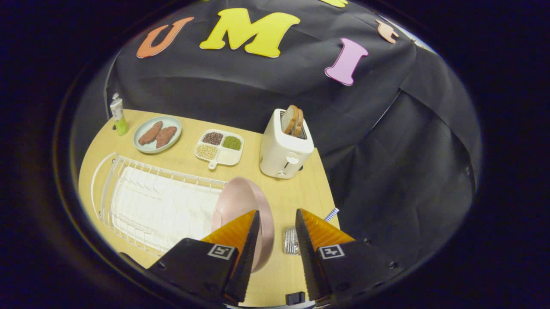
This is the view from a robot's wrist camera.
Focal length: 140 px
Camera-to-white toaster at pixel column 283, row 150 range?
Approx. 39.8 centimetres.
Which of these is closer to the viewer: the desk at pixel column 300, row 193 or the small metal basket at pixel column 291, row 241?
The small metal basket.
Camera distance of pixel column 362, row 223?
Approx. 64.6 centimetres.
Q: distance between pixel column 276, row 190 and the desk at pixel column 300, row 193?
Approx. 10.0 centimetres.
How far from the camera would you say pixel column 198, row 206 is?
Approx. 31.4 centimetres.
ok so pixel column 366, row 73 and pixel column 370, row 231, which one is further away from the camera in this shot
Pixel column 370, row 231.
Would you say pixel column 386, row 152 or pixel column 276, row 190 is farther from the camera?
Pixel column 386, row 152.
Check whether the distance from the camera to pixel column 199, row 104 is below 41 centimetres.
No.
